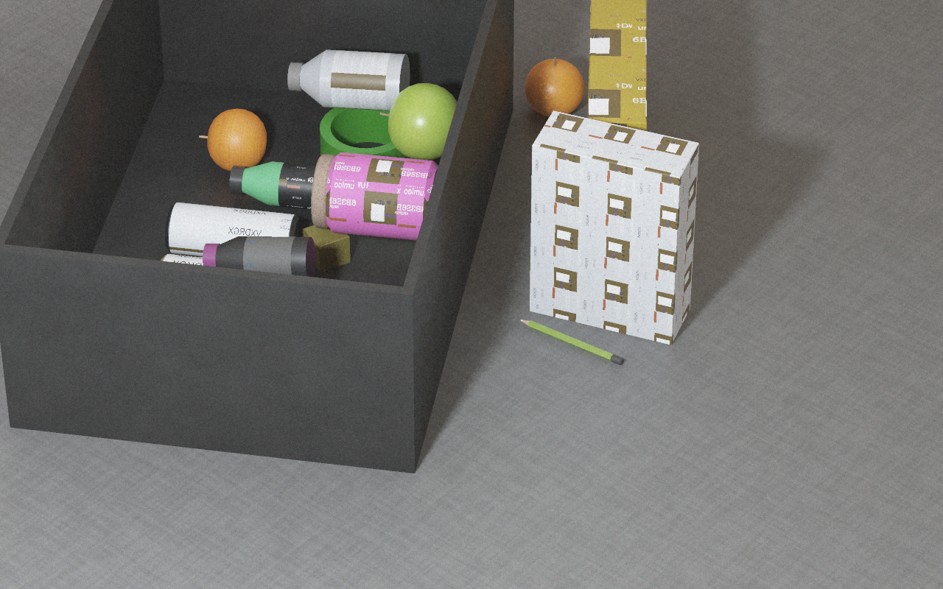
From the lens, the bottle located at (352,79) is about 3.5 meters away.
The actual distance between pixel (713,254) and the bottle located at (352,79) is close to 0.4 meters.
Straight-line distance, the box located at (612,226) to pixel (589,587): 0.4 meters.
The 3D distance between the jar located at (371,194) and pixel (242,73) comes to 0.4 meters.
